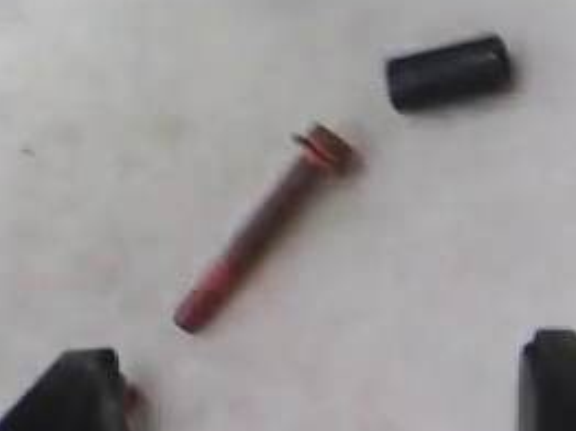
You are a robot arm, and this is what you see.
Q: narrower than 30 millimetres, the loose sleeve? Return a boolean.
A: True
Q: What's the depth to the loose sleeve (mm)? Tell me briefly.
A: Roughly 336 millimetres.
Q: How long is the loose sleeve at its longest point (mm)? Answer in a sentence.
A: My estimate is 39 millimetres.
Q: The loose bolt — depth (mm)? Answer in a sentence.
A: I'd estimate 344 millimetres.
